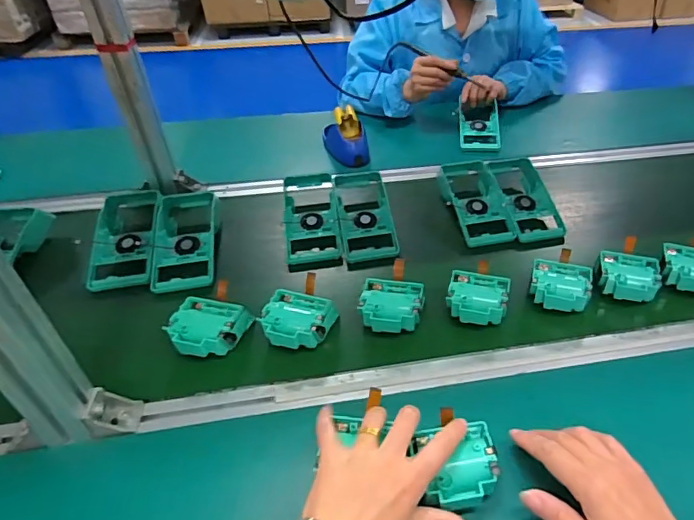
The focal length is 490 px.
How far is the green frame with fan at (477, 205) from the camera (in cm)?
80.3
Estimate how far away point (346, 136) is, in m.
0.906
